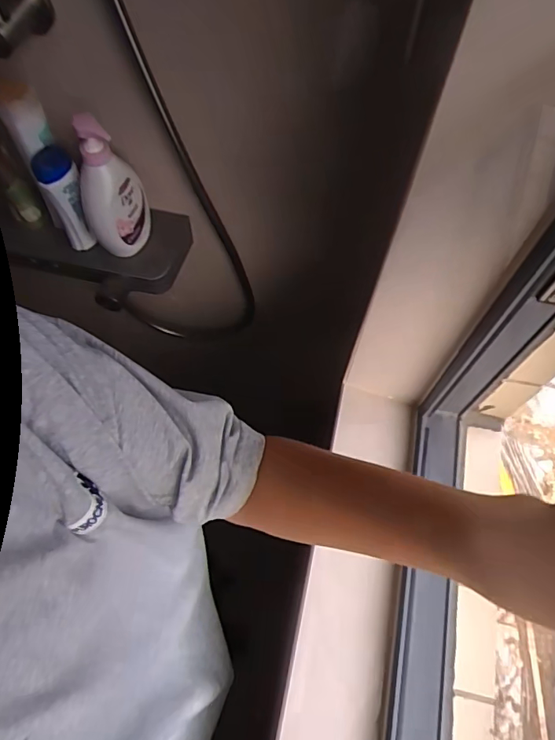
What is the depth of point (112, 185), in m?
0.636
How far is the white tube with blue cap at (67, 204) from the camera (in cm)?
69.5
